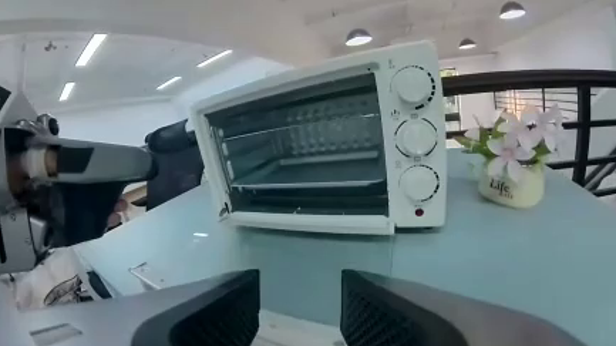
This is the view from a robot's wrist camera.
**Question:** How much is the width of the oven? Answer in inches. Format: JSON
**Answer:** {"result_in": 10}

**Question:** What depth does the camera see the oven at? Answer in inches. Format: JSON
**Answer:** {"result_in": 22}

